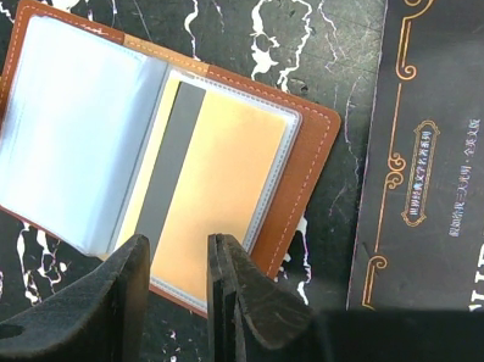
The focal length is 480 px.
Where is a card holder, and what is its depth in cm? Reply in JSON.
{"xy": [78, 79], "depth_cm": 21.0}
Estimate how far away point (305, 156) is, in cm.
18.8
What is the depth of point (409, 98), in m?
0.170
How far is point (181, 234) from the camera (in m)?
0.206
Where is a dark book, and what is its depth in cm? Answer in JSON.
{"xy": [477, 207], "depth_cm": 17.1}
